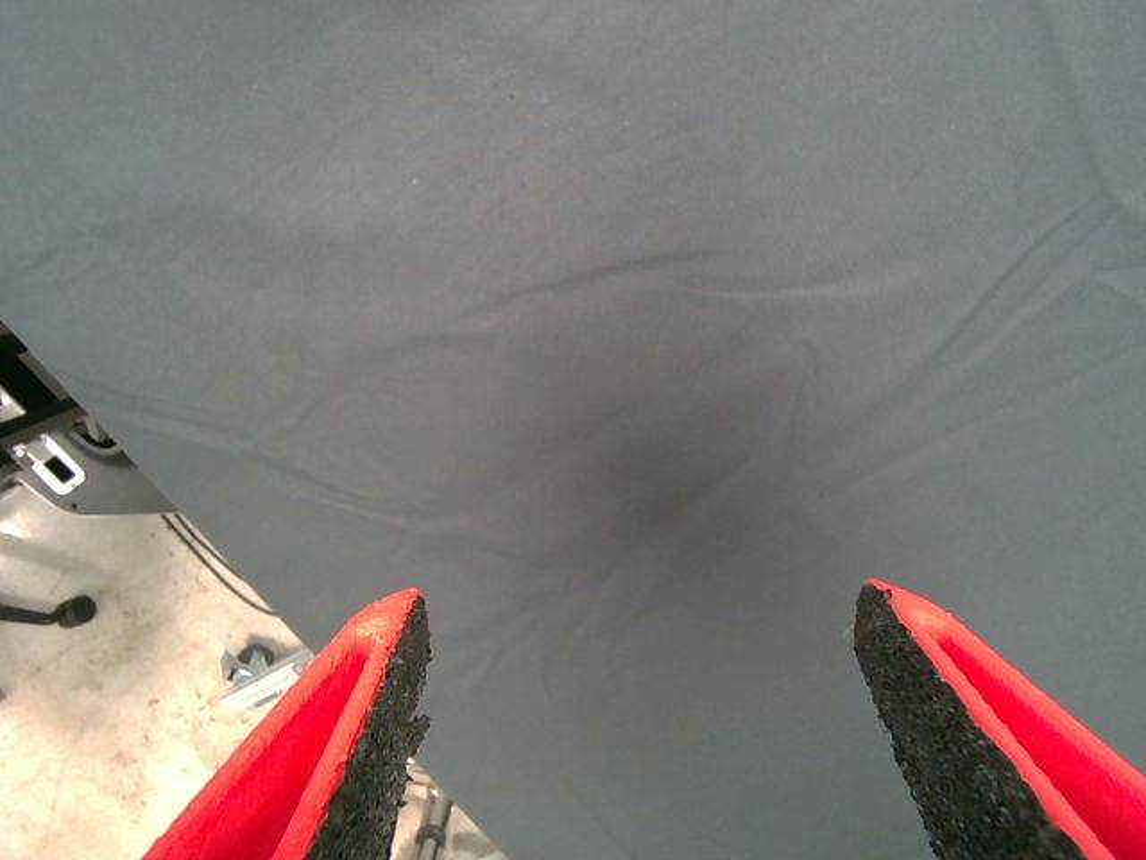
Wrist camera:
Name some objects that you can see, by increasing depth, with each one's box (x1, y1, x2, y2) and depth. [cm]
black metal frame: [0, 326, 97, 627]; 69.9 cm
black chair leg: [0, 595, 97, 627]; 152.1 cm

